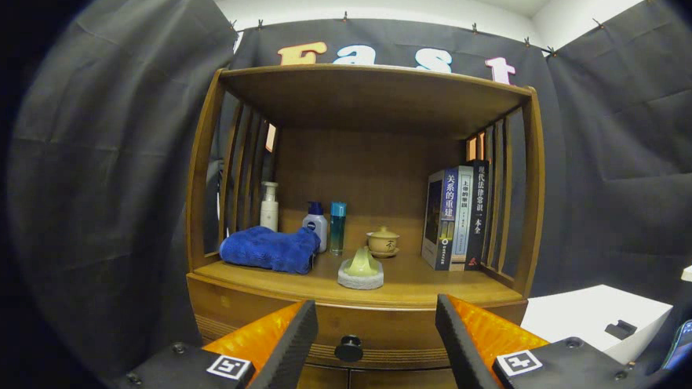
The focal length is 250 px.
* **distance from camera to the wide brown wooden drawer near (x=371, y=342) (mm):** 316
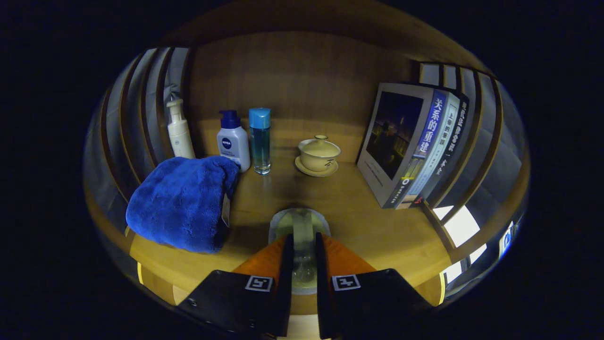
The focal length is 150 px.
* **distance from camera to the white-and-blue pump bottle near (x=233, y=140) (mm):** 248
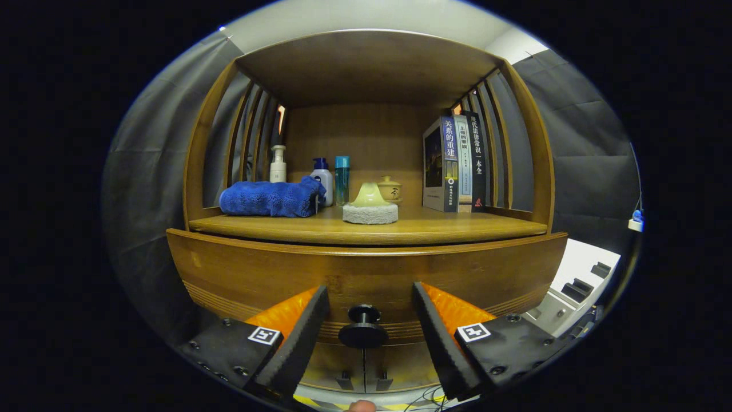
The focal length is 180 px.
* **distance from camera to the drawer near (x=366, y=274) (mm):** 146
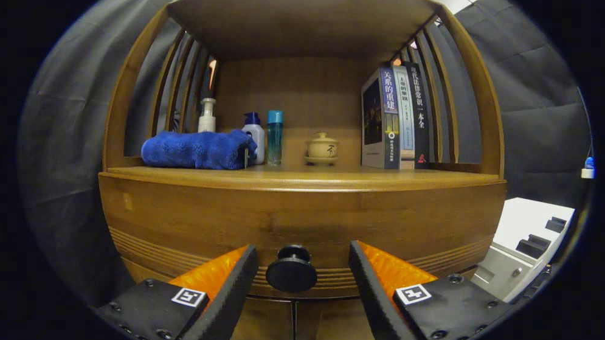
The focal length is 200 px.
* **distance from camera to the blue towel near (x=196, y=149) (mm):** 253
